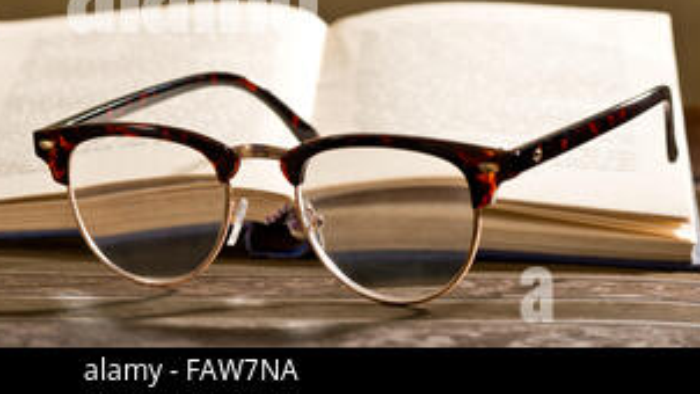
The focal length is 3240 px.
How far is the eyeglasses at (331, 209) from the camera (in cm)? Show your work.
Edges: (31, 137), (676, 161)
Real size ≈ 18.8 cm
Size in pixels = √((676 - 31)² + (161 - 137)²) = 645 px
Depth = focal length × real size / size in pixels = 3240 × 18.8 / 645 = 94.4 cm
